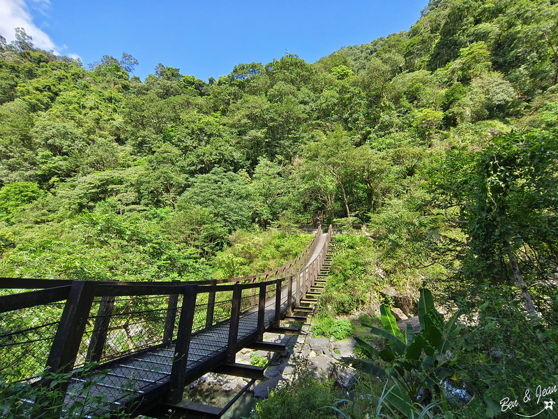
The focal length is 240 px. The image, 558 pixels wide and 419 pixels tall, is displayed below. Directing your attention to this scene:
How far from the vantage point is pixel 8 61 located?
4422 cm

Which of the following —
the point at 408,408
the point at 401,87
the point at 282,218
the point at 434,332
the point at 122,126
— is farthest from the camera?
the point at 122,126

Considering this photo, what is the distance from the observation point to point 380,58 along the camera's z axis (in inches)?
982

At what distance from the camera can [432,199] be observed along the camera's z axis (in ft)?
14.3

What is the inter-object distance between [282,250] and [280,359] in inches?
234

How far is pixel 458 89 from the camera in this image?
18359mm

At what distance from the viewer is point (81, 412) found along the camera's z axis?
85 cm

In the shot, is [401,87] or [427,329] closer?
[427,329]

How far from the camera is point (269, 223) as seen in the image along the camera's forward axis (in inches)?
682

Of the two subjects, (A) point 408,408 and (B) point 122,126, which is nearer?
(A) point 408,408

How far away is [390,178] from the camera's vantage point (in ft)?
45.3

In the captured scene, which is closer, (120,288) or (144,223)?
(120,288)

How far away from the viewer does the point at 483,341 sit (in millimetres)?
2453

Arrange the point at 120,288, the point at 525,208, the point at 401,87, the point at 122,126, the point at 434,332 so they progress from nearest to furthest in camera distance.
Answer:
the point at 120,288 → the point at 434,332 → the point at 525,208 → the point at 401,87 → the point at 122,126

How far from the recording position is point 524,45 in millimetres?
19391

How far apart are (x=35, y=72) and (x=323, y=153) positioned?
59.4 meters

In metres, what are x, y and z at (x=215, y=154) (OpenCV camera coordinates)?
(-5.13, -4.41, 19.23)

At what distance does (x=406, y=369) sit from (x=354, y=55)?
66.3 meters

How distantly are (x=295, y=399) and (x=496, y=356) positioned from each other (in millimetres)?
2627

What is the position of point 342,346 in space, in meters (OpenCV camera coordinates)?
(1.85, 4.01, 7.00)

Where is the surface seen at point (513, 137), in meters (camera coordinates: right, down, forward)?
(3.42, -1.05, 3.49)

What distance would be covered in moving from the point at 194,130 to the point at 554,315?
74.9ft

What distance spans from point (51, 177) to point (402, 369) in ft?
110
